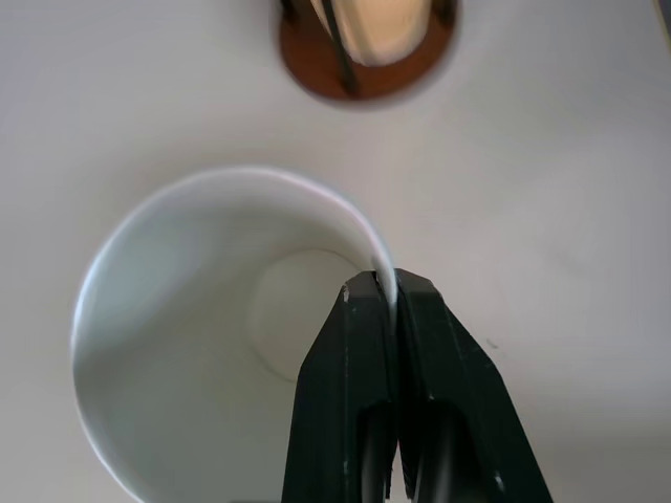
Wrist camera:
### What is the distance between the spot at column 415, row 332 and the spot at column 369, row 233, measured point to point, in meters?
0.026

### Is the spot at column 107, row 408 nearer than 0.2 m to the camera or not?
yes

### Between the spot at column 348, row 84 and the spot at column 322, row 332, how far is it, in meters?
0.194

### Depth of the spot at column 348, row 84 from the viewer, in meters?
0.231

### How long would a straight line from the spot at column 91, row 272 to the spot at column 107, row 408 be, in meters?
0.029

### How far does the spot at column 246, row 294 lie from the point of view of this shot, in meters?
0.147

